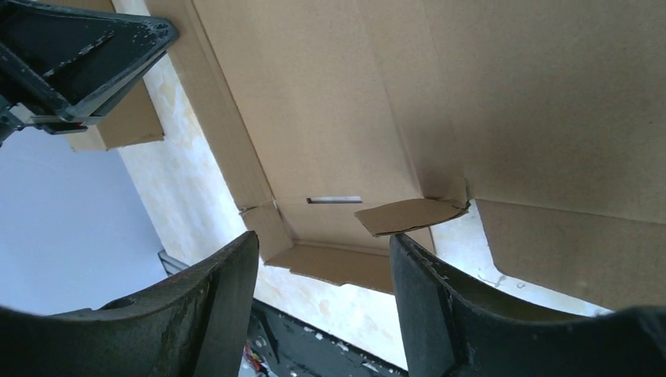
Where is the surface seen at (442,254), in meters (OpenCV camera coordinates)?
(0.056, 0.033, 0.175)

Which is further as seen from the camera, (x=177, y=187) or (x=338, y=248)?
(x=177, y=187)

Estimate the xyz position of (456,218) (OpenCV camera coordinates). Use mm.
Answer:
(58, 13, 161)

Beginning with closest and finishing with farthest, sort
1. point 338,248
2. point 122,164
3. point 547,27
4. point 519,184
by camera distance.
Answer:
1. point 547,27
2. point 519,184
3. point 338,248
4. point 122,164

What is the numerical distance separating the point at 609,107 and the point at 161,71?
34.9 centimetres

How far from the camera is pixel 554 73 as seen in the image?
0.111m

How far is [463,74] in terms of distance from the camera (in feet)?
0.432

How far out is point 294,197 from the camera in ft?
0.816

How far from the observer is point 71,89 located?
0.200m

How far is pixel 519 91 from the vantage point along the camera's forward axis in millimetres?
120

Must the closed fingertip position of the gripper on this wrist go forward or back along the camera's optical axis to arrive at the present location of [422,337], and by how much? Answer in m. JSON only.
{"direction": "back", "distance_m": 0.051}

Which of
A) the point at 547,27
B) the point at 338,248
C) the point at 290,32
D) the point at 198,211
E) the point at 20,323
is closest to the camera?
the point at 20,323

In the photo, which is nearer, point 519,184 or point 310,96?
point 519,184

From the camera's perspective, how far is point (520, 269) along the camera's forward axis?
5.79 inches

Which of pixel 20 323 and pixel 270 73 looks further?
pixel 270 73

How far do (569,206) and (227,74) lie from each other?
0.219m

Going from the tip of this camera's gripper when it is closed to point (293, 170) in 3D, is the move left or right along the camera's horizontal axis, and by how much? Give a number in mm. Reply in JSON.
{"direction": "left", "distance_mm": 24}

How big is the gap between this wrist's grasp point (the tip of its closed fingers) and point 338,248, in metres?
0.091

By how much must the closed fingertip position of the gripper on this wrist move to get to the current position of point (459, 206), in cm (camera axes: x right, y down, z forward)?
(6.1, -1.3, 0.6)

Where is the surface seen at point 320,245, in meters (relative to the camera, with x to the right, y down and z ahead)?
(-0.009, 0.040, 0.252)

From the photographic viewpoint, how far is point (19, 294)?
53.8 centimetres

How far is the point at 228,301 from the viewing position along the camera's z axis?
10.2 cm

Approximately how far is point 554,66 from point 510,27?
0.78 inches

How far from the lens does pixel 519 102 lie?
0.122m

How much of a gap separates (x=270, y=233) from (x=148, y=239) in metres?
0.515

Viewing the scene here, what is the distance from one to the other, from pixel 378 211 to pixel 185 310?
121 millimetres
